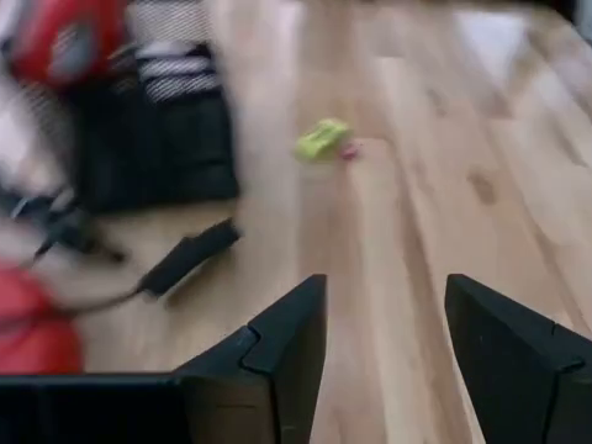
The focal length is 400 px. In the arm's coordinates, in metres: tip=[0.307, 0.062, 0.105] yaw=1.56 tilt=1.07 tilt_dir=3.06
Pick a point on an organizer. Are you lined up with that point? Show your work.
Organizer: at (157, 130)
Spot straight below the gripper: (345, 423)
Error right in the picture ≈ -0.148 m
Error up in the picture ≈ 0.194 m
Picture right, in the arm's axes = (cos(yaw), sin(yaw)) = (cos(1.56), sin(1.56)) = (0.011, 1.000)
Picture up, in the arm's axes = (-sin(yaw), cos(yaw)) = (-1.000, 0.011)
Move = error right × picture right + error up × picture up = -0.148 × (0.011, 1.000) + 0.194 × (-1.000, 0.011) = (-0.196, -0.146) m
Goal = tip + move = (0.307, 0.062) + (-0.196, -0.146) = (0.111, -0.084) m
Length of the move = √((-0.196)² + (-0.146)²) = 0.244 m
Lined up (within 0.02 m)? 0.244 ≥ 0.02, so no
